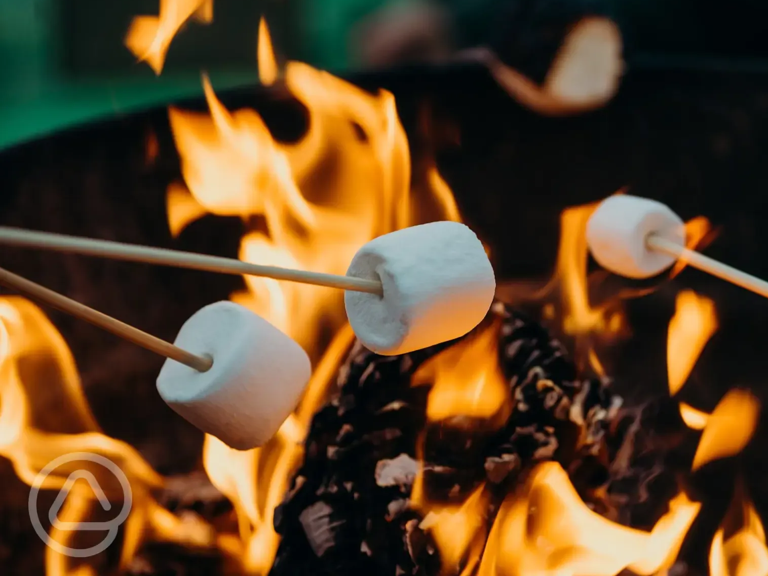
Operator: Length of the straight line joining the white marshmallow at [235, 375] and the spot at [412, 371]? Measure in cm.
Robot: 5.0
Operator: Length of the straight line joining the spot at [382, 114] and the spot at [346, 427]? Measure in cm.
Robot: 10.7
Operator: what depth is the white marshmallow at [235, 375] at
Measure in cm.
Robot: 24.8
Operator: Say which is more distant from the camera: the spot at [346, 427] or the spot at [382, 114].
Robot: spot at [382, 114]
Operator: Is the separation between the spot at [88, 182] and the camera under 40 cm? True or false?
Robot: True.
